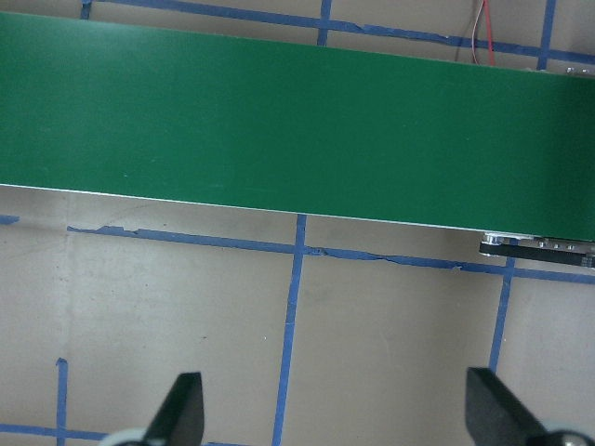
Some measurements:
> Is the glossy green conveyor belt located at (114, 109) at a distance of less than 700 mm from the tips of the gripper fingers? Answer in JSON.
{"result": true}
